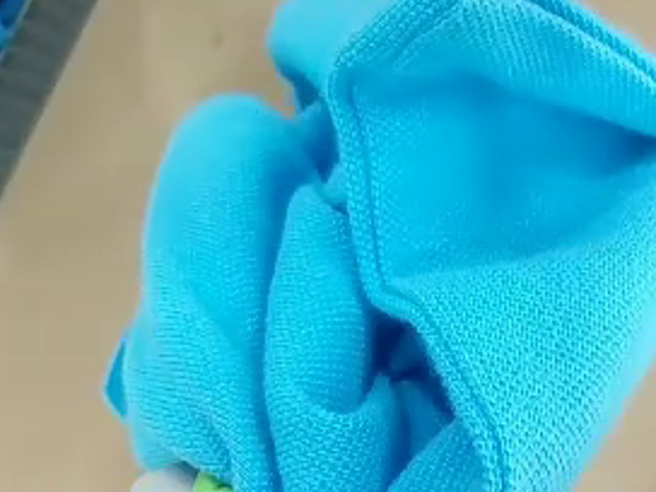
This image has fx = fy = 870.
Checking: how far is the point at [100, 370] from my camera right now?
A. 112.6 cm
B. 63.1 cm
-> B
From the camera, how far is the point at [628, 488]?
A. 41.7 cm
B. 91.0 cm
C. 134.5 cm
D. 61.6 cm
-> D
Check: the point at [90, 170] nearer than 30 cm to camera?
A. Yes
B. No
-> B
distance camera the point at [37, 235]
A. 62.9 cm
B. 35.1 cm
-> A
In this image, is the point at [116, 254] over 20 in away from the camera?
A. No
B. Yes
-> B
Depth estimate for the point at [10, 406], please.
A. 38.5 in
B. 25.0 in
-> B
